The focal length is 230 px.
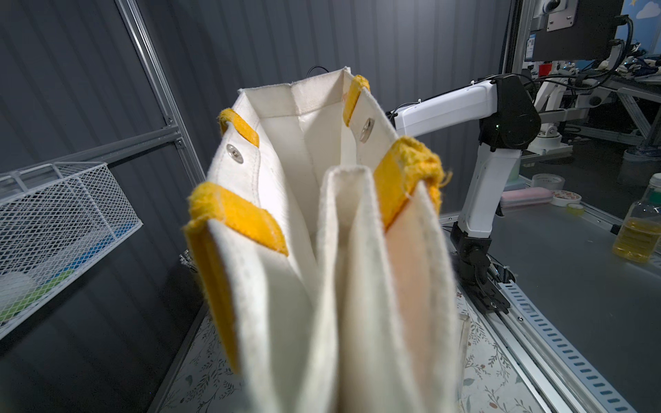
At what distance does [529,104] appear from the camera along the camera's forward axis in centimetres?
39.2

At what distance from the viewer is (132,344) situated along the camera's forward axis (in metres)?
0.47

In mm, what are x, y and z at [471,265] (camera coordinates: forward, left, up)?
(564, -343, -134)

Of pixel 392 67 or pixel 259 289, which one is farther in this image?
pixel 392 67

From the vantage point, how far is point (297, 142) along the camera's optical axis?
19.6 cm

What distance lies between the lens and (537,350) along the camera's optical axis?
1.487 feet

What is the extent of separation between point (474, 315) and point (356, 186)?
60.8 centimetres

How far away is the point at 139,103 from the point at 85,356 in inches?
20.70

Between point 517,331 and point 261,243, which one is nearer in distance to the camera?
point 261,243

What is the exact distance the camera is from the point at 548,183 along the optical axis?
89.3 cm

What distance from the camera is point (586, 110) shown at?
71.2 cm

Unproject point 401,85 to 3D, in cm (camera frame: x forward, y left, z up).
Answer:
(69.4, -21.3, 33.9)

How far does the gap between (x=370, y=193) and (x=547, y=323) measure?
0.66m

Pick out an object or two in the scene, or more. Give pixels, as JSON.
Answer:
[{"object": "pinched cream folds", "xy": [343, 286]}]

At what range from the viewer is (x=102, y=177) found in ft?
1.14

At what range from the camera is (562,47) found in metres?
0.63

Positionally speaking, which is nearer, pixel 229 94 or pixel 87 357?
pixel 87 357

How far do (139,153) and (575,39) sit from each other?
112.4 centimetres
